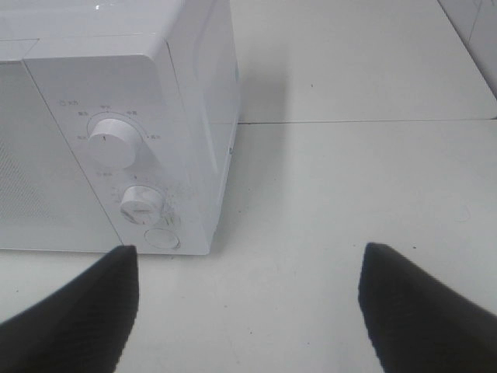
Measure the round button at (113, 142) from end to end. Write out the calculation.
Actual span: about 3.5 cm
Edge pixels: (92, 132), (136, 154)
Apparent span = sqrt((136 - 92)^2 + (154 - 132)^2) = 49 px
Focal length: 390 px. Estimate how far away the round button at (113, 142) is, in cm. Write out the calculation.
Distance = focal length * actual span / apparent span = 390 * 3.5 / 49 = 27.9 cm
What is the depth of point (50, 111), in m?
0.298
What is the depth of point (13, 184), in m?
0.365
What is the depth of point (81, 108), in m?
0.292
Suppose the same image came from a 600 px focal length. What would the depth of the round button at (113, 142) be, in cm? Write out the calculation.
Distance = focal length * actual span / apparent span = 600 * 3.5 / 49 = 42.9 cm
